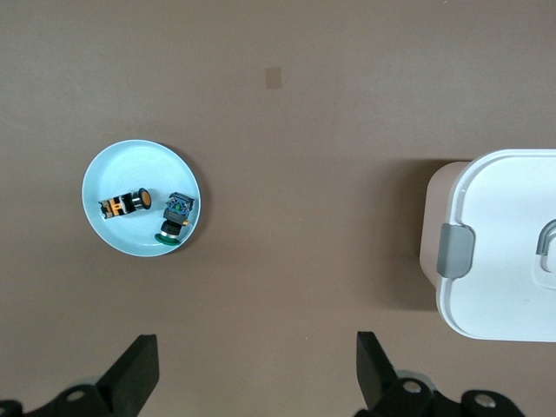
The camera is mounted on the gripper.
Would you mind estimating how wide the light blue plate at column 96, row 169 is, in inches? Around 7.4 inches.
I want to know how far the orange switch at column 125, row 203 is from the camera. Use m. Around 0.503 meters.
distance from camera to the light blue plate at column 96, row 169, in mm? Around 522 millimeters.
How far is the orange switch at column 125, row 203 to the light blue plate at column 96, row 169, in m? Around 0.078 meters.
